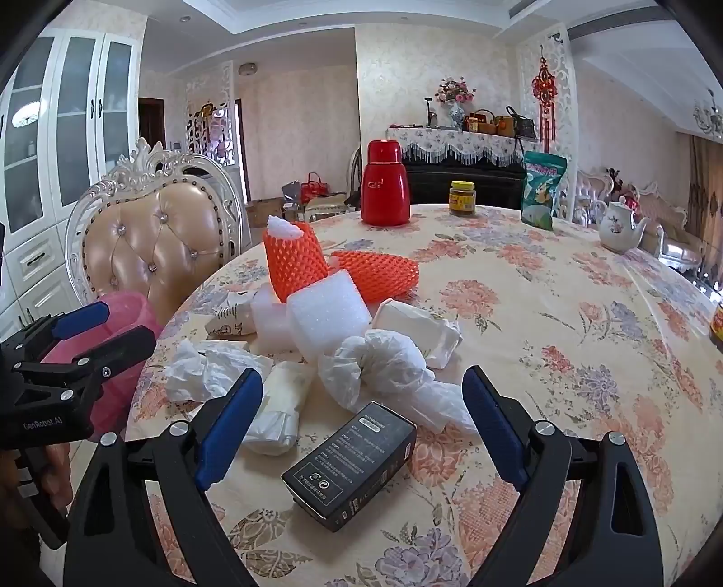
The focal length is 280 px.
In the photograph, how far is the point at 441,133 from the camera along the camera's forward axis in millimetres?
2143

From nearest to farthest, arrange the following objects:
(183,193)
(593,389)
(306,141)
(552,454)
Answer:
(552,454) < (593,389) < (183,193) < (306,141)

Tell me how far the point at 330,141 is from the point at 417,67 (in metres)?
1.846

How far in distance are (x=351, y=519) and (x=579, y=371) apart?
274 mm

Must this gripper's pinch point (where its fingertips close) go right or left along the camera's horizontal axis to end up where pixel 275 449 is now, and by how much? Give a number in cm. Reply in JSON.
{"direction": "left", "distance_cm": 6.4}

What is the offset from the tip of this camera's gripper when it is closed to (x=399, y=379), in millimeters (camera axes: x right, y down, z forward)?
(26, 25, 76)

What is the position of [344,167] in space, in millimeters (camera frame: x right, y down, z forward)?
(-276, -1934, 3800)

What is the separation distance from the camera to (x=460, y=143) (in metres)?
2.172

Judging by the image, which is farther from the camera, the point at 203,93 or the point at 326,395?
the point at 203,93

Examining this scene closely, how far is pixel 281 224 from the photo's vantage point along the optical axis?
0.299 metres

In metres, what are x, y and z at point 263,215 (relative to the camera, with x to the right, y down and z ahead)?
(-1.520, -1.261, 3.919)

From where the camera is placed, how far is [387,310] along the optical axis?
28.3cm

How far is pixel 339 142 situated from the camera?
3.631 meters

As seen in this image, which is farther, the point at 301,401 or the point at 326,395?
the point at 326,395

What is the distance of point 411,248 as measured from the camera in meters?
0.583

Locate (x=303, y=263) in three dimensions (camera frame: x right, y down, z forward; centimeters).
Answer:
(-6.9, -4.1, 31.6)

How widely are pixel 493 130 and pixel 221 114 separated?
307.3cm

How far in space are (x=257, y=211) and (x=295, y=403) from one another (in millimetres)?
4236

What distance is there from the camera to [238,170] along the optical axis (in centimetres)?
299.9

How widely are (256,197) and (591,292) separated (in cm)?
450.8

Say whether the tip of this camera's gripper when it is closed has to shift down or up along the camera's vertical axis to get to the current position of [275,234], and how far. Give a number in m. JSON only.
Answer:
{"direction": "up", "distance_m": 0.109}

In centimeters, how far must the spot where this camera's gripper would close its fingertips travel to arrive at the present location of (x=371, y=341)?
8.3

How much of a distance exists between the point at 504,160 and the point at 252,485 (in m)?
2.911

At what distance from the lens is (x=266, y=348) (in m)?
0.305

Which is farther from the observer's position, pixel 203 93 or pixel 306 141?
pixel 306 141

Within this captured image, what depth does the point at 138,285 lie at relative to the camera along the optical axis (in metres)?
0.545

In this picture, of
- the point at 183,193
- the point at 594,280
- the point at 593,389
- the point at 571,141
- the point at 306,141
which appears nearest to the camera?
the point at 593,389
